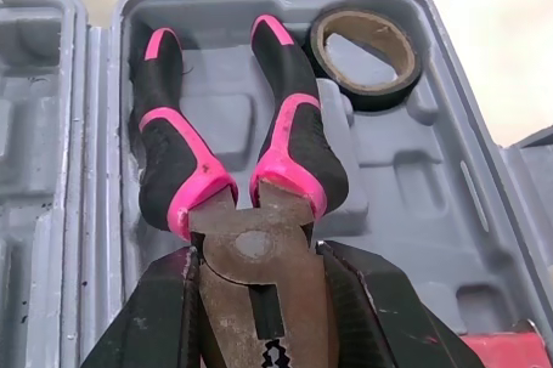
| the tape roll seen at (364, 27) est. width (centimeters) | 4 |
